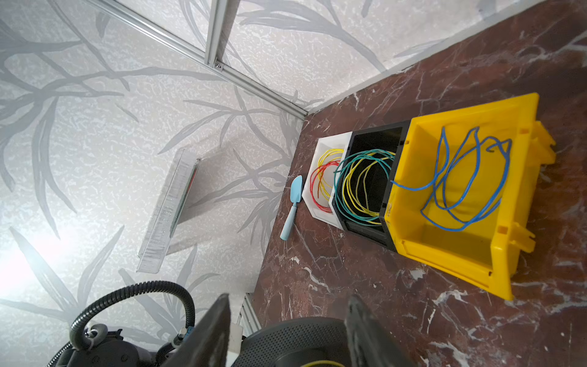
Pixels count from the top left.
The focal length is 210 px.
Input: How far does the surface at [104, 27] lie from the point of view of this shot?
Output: 0.612 m
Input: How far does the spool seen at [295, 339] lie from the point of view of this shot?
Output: 0.237 m
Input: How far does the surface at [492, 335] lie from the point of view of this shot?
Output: 0.223 m
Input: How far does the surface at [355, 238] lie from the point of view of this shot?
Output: 0.427 m
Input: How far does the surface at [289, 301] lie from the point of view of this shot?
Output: 0.567 m
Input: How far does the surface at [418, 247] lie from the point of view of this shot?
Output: 0.272 m
